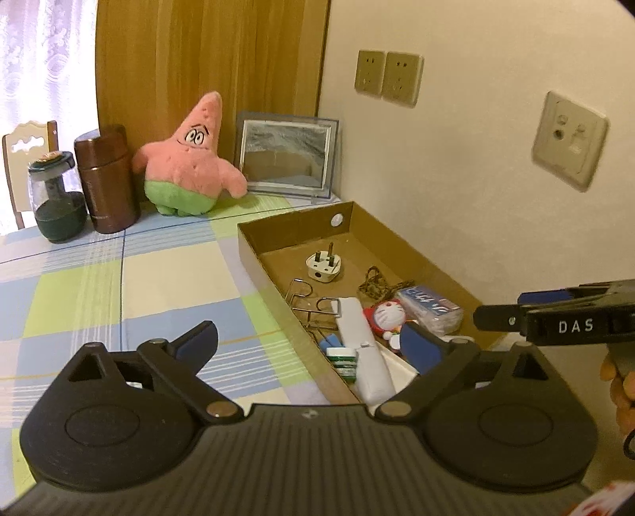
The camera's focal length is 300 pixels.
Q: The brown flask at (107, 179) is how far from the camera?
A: 436 millimeters
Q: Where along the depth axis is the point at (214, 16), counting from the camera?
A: 432 millimeters
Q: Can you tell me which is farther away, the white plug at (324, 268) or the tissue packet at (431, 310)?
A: the white plug
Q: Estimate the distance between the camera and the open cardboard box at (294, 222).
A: 471 millimeters
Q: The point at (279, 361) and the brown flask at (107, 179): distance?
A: 433 millimeters
